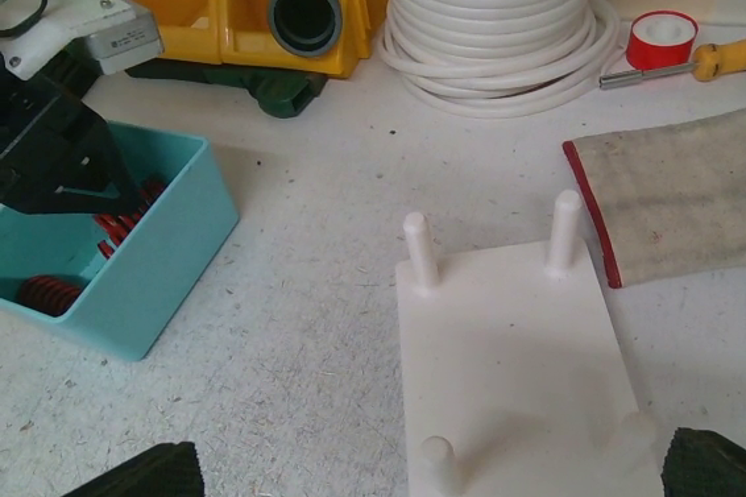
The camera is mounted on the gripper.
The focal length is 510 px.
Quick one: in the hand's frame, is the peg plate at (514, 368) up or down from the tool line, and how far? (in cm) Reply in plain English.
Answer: The gripper should go 9.3 centimetres down.
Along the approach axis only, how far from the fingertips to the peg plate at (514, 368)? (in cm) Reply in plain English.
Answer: 15.8 centimetres.
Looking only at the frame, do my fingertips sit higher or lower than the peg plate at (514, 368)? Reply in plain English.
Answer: The fingertips are lower in the frame.
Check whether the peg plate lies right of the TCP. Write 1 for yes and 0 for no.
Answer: 1
